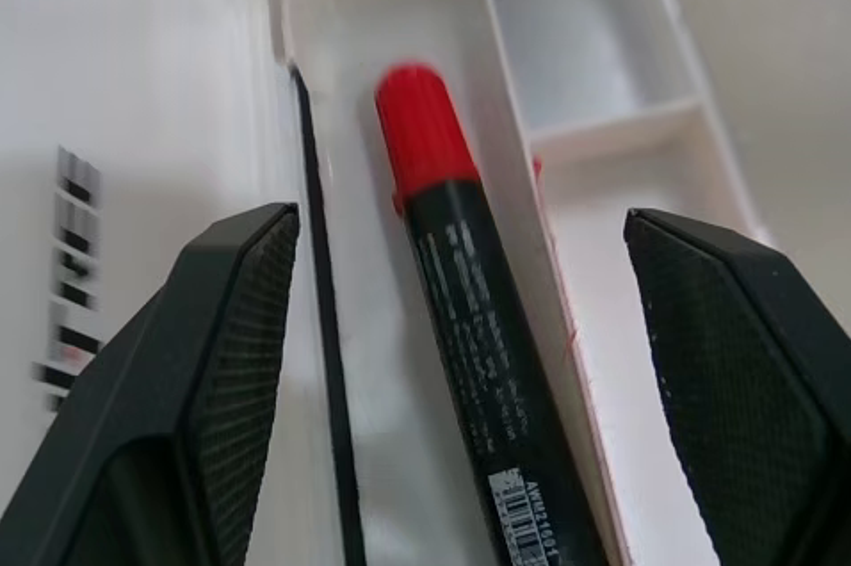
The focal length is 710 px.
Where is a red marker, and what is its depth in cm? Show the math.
Position in the image: (460, 285)
Endpoints: (441, 356), (529, 328)
Size in pixels = sqrt((529 - 441)^2 + (356 - 328)^2) = 92 px
True size ≈ 1.8 cm
Distance = focal length * true size / size in pixels = 710 * 1.8 / 92 = 13.9 cm
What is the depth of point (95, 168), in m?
0.117
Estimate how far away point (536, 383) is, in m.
0.131
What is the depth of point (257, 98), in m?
0.165
